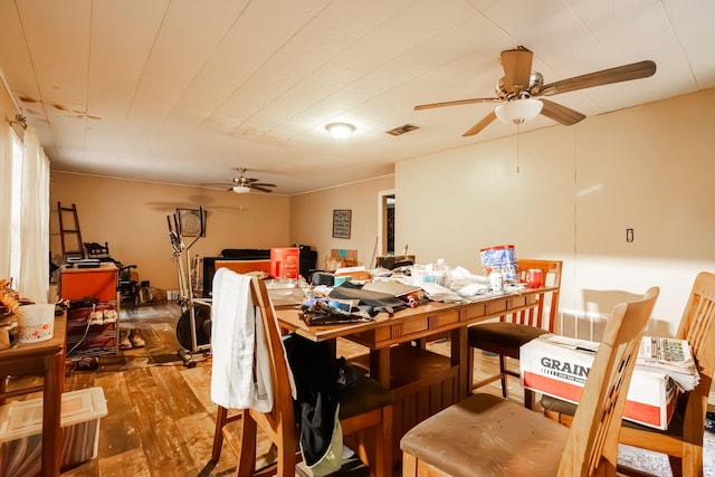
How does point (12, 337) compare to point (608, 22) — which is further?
point (608, 22)

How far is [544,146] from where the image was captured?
3346 millimetres

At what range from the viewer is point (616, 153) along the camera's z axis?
291cm

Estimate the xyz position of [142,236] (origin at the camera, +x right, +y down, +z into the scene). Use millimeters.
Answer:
(-4244, -44, 6535)

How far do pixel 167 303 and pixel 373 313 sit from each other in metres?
6.15

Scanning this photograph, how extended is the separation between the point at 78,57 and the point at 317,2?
5.43 ft

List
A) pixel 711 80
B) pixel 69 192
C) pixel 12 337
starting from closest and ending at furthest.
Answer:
pixel 12 337 → pixel 711 80 → pixel 69 192

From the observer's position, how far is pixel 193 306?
331 centimetres

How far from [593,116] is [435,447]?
329 centimetres

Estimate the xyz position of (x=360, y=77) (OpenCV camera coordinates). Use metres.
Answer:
(0.02, -1.13, 2.32)

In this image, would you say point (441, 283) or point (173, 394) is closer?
point (441, 283)

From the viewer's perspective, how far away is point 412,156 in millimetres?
4578

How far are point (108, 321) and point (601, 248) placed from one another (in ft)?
15.1

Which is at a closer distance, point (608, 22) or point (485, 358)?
point (608, 22)

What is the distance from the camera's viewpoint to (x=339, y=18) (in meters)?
1.73

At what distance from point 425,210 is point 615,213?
210 centimetres

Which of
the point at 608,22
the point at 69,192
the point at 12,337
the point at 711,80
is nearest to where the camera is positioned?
the point at 12,337

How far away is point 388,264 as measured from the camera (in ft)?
10.0

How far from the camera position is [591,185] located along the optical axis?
3045 millimetres

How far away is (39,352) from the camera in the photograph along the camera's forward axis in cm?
133

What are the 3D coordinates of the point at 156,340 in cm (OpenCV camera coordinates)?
(-236, 120, 389)

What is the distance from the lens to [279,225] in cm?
832

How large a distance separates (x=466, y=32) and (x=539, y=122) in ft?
5.87
